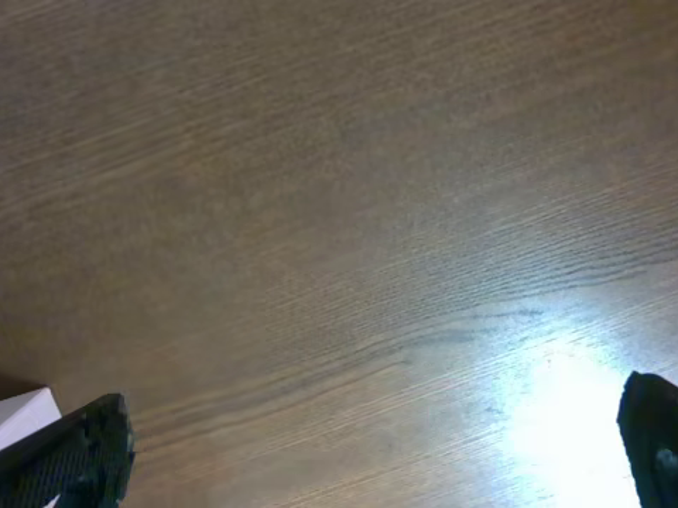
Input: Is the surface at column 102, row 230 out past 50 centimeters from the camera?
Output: No
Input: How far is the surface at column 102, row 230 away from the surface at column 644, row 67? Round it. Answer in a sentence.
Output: The real-world distance between the surface at column 102, row 230 and the surface at column 644, row 67 is approximately 35 centimeters.
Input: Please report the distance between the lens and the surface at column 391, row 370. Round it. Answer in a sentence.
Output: The surface at column 391, row 370 is at a depth of 31 centimeters.
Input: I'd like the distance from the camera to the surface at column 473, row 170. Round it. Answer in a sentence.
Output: The camera sees the surface at column 473, row 170 at a depth of 29 centimeters.
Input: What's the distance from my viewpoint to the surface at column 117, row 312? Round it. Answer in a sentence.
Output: The camera depth at the surface at column 117, row 312 is 29 centimeters.
